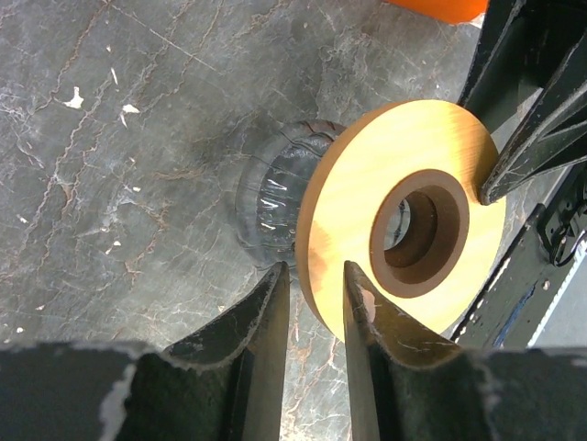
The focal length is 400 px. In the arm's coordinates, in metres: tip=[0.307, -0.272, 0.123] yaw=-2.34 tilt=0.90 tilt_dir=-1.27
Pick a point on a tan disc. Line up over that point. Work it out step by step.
Tan disc: at (415, 153)
Spot straight below the gripper: (308, 268)
Offset right in the picture ≈ 0.051 m
Offset up in the picture ≈ 0.045 m
Picture right, in the arm's axes = (cos(yaw), sin(yaw)) = (cos(-2.34), sin(-2.34)) = (-0.696, -0.718)
Picture up, in the arm's axes = (-sin(yaw), cos(yaw)) = (0.718, -0.696)
Move = offset right × picture right + offset up × picture up = 0.051 × (-0.696, -0.718) + 0.045 × (0.718, -0.696) = (-0.003, -0.068) m
Goal = tip + move = (0.307, -0.272) + (-0.003, -0.068) = (0.304, -0.340) m
Length of the move = √((-0.003)² + (-0.068)²) = 0.068 m
Lined up before the move (within 0.02 m)? 0.068 ≥ 0.02, so no
